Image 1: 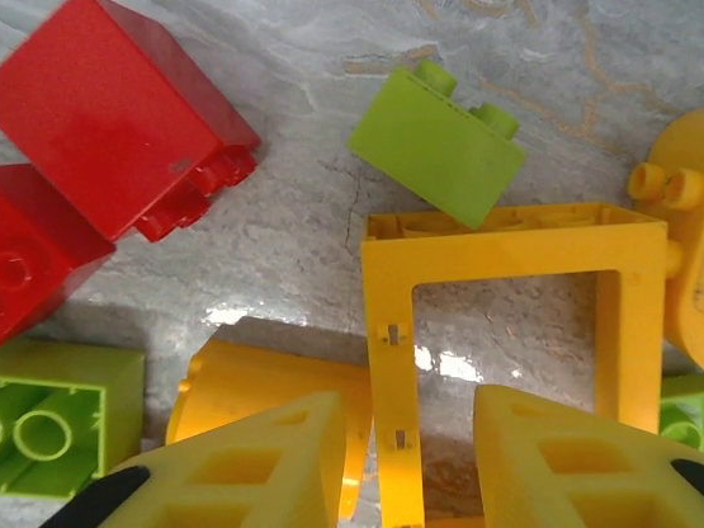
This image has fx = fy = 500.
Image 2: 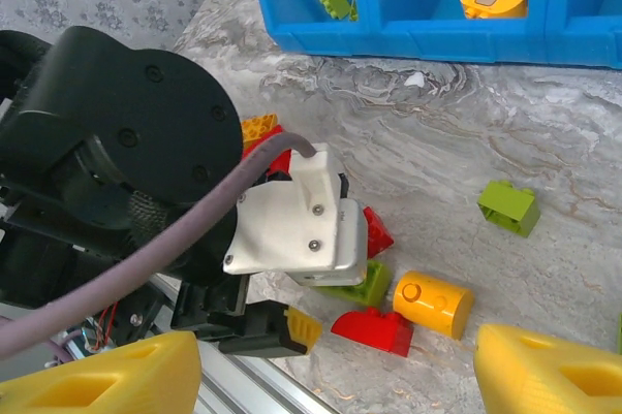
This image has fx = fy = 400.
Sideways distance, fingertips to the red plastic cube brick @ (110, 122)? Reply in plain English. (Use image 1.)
Around 58 millimetres left.
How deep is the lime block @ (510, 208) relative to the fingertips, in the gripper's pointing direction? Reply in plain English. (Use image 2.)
I'd say 162 millimetres.
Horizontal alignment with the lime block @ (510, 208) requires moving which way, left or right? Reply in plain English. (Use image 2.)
Pretty sure it's right.
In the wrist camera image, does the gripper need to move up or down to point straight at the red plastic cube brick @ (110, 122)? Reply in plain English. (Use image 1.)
Should be up.
